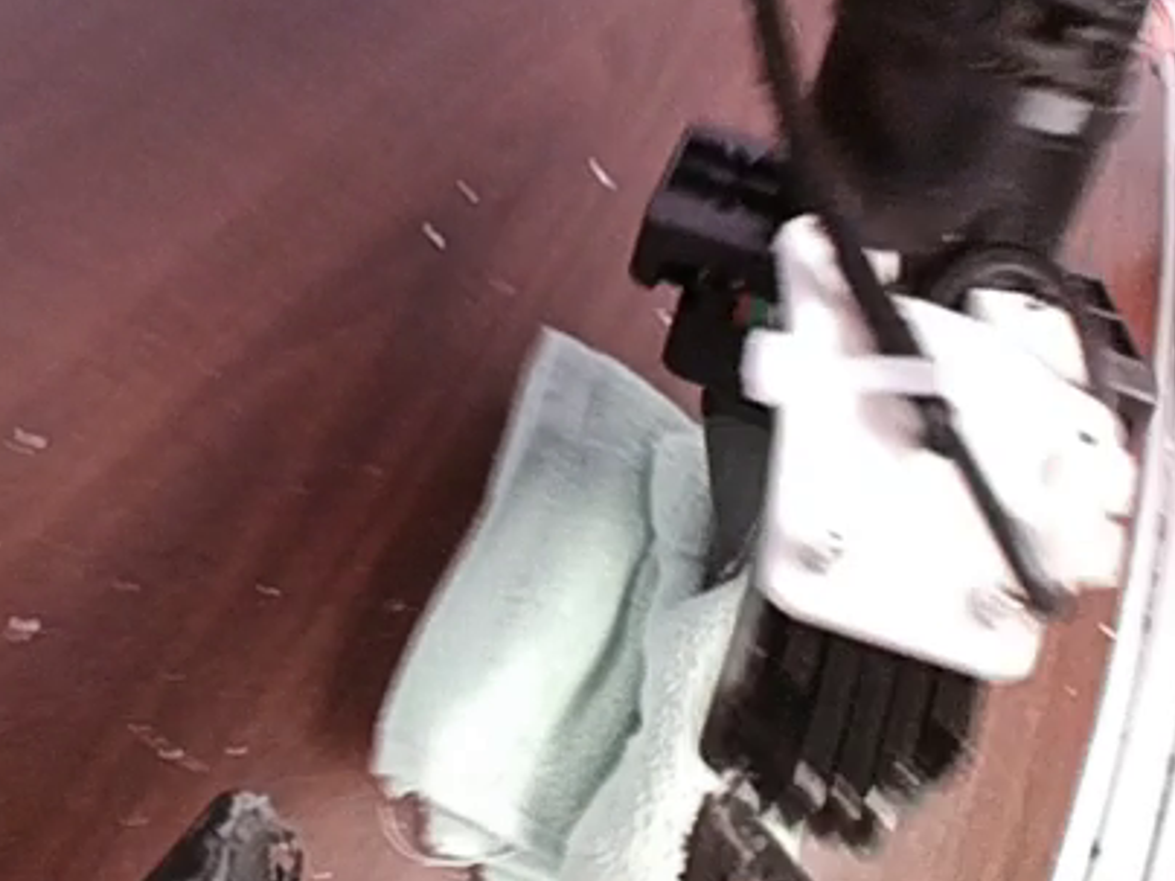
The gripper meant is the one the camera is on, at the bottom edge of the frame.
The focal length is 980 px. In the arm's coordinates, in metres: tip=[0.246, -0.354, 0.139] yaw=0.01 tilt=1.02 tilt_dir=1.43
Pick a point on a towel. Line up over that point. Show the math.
Towel: at (542, 716)
Where the gripper would land: (337, 870)
Gap right in the image ≈ 0.043 m
Gap up in the image ≈ 0.037 m
Image right, in the arm's axes = (cos(yaw), sin(yaw)) = (cos(0.01), sin(0.01)) = (1.000, 0.010)
Image up, in the arm's axes = (-sin(yaw), cos(yaw)) = (-0.010, 1.000)
Move = gap right × image right + gap up × image up = 0.043 × (1.000, 0.010) + 0.037 × (-0.010, 1.000) = (0.043, 0.037) m
Goal = tip + move = (0.246, -0.354) + (0.043, 0.037) = (0.289, -0.317) m
Length of the move = √(0.043² + 0.037²) = 0.057 m
Lined up already (within 0.02 m)? 0.057 ≥ 0.02, so no
